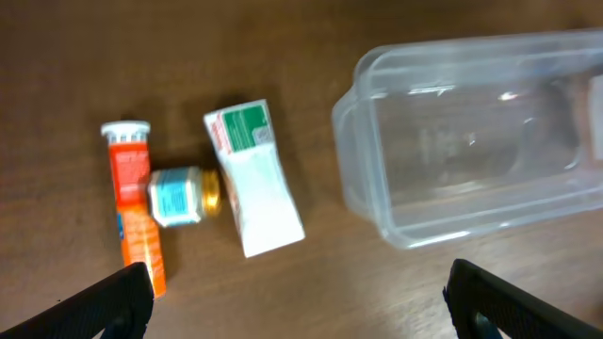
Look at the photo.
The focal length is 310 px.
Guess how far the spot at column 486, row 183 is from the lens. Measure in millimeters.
Roughly 327 mm.
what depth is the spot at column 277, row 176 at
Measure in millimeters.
Somewhere near 252 mm.
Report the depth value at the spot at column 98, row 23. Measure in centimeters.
It's 25.7 cm away.
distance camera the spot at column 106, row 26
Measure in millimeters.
258 mm from the camera.
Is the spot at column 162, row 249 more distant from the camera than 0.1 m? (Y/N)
Y
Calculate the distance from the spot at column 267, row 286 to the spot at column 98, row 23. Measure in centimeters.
They're about 27.2 cm apart.
